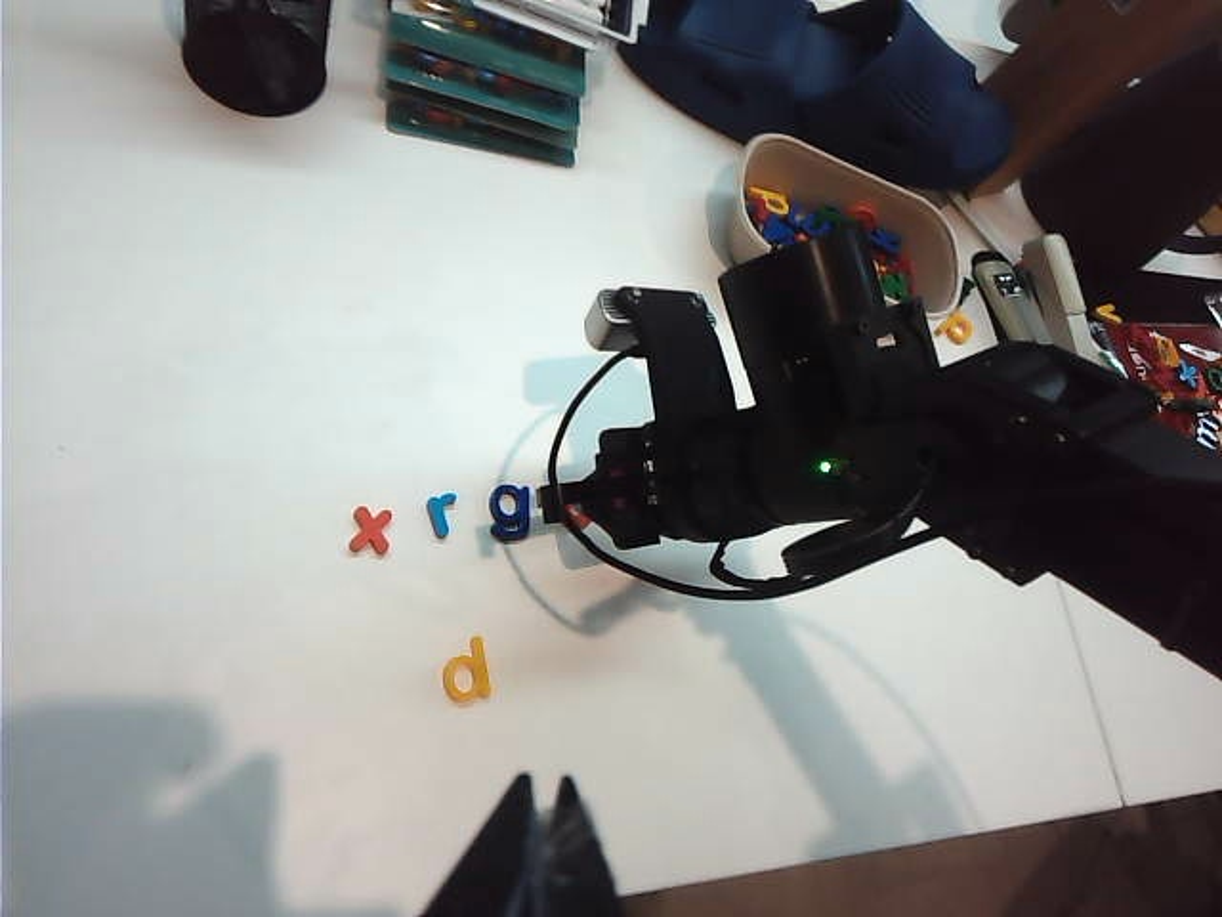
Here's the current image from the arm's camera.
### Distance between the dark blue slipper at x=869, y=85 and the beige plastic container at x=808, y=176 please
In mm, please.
74 millimetres.

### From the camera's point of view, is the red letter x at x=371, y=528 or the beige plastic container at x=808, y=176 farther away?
The beige plastic container.

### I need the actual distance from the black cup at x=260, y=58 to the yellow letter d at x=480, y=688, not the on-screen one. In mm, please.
393 millimetres.

